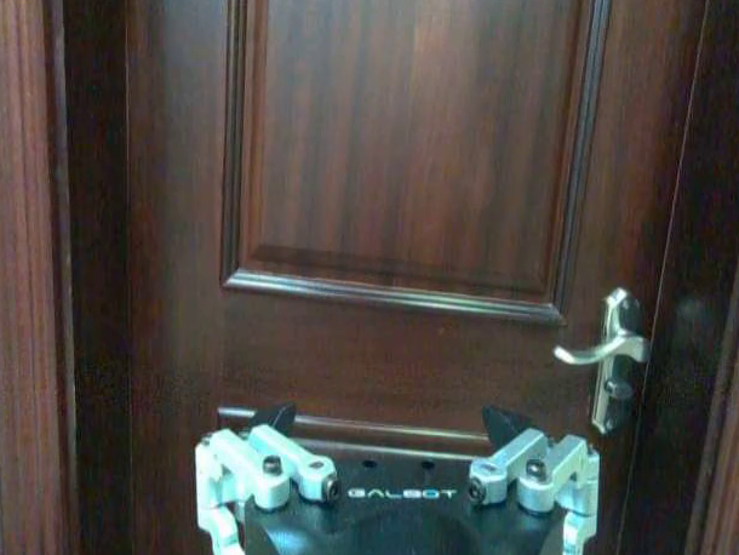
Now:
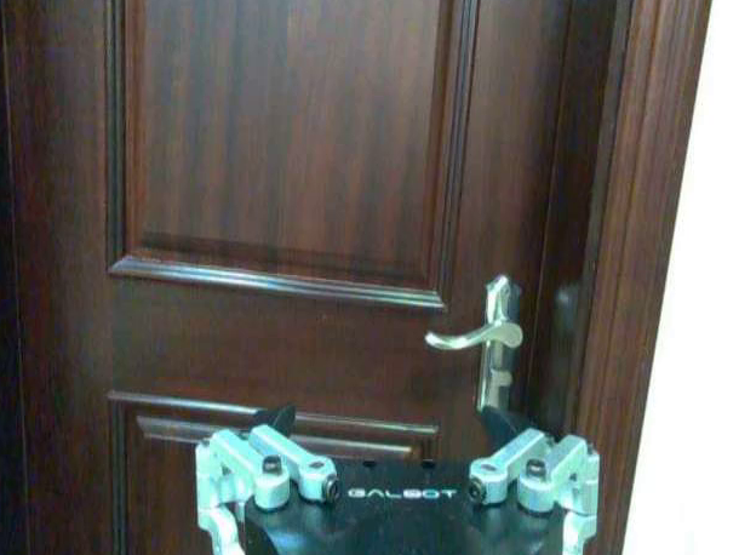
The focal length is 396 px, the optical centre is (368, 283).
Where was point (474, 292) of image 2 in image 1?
[592, 305]
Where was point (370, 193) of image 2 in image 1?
[491, 205]
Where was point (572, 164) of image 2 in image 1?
[708, 179]
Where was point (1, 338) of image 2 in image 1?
[117, 352]
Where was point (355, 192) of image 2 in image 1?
[476, 204]
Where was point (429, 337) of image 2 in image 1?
[557, 352]
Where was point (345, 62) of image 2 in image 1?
[471, 73]
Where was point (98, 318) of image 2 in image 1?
[210, 331]
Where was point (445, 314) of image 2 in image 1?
[562, 327]
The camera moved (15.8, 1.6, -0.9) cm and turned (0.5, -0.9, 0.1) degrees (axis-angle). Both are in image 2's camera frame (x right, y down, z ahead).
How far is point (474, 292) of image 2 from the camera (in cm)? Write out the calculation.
In image 1: (592, 305)
Lens distortion: small
Without the rotation = (592, 305) rotated by (-0.5, 0.9, -0.1) degrees = (600, 308)
Parallax in x = 600 − 474 = 126 px
Pixels from centre = 600 − 368 = 232 px
Depth = (focal length × move right − pixels from centre × move ahead) / parallax = (396 × 15.8 − 232 × (-0.9)) / 126 = (6256.8 − (-208.8)) / 126 = 6465.6 / 126 = 51.3 cm
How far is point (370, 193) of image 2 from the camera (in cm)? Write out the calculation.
In image 1: (491, 205)
Lens distortion: small, but non-square pixels can throw off triangulation
Depth by eye ≈ 49.6 cm
